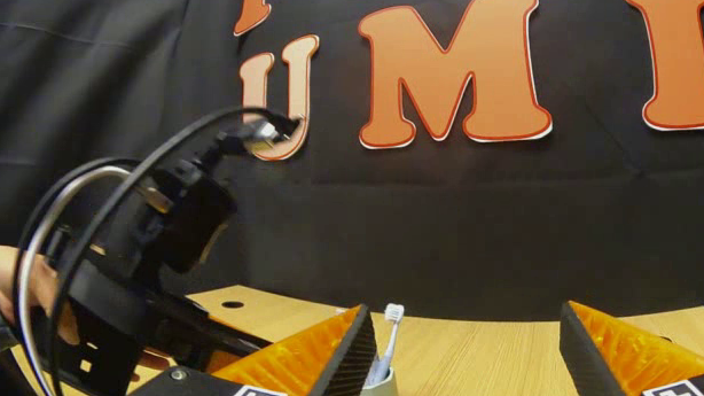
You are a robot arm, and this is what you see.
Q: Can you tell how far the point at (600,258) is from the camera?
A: The depth is 48.6 cm.
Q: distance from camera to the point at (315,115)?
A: Close to 81.2 cm.
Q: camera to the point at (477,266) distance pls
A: Approximately 61.2 cm.
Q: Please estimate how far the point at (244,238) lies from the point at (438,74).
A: My estimate is 68.9 cm.
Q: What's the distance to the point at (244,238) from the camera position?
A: Roughly 97.8 cm.
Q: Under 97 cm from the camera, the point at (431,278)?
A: Yes.
